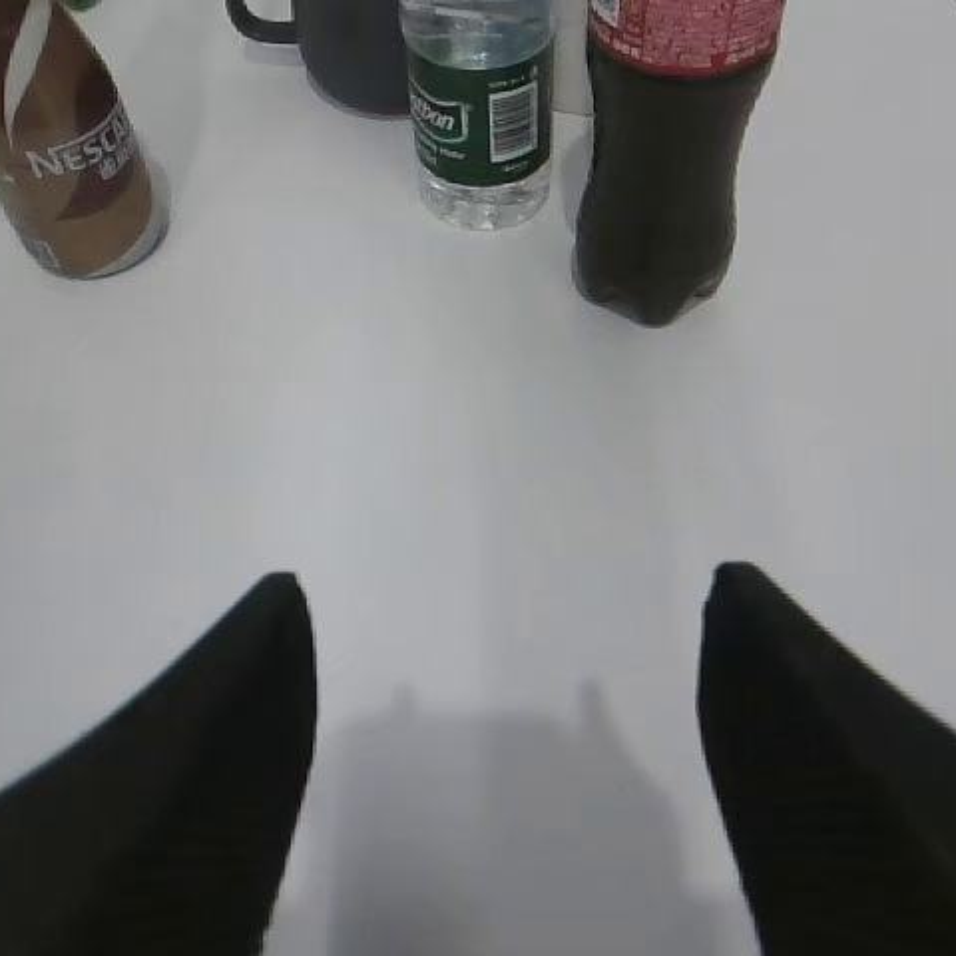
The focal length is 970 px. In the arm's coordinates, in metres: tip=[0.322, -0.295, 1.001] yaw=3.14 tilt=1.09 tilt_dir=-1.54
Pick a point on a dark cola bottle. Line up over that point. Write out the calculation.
Dark cola bottle: pixel (668, 150)
Going straight down, the gripper lands at: (551, 936)
Gap right in the picture ≈ 0.048 m
Gap up in the picture ≈ 0.204 m
Picture right, in the arm's axes = (cos(yaw), sin(yaw)) = (cos(3.14), sin(3.14)) = (-1.000, 0.002)
Picture up, in the arm's axes = (-sin(yaw), cos(yaw)) = (-0.002, -1.000)
Move = gap right · picture right + gap up · picture up = 0.048 · (-1.000, 0.002) + 0.204 · (-0.002, -1.000) = (-0.048, -0.204) m
Goal = tip + move = (0.322, -0.295) + (-0.048, -0.204) = (0.274, -0.499) m
Distance to move = √((-0.048)² + (-0.204)²) = 0.210 m
Lined up to begin with (within 0.02 m)? 0.210 ≥ 0.02, so no
